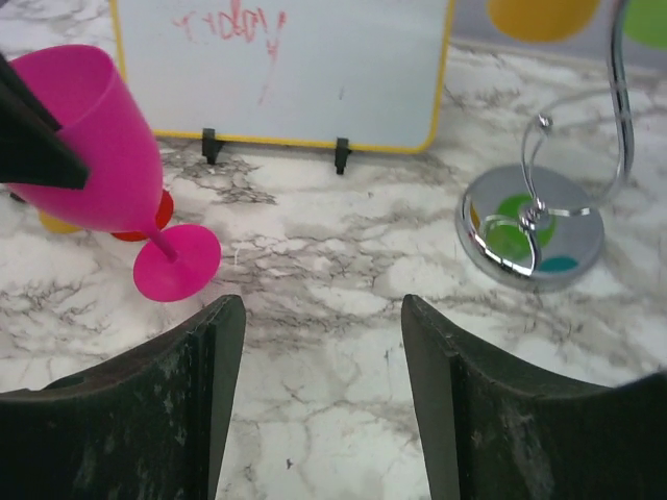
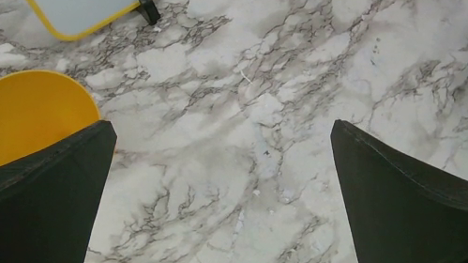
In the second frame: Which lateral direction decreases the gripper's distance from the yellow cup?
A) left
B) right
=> A)
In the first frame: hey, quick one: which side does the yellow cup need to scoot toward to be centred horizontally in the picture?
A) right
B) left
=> B)
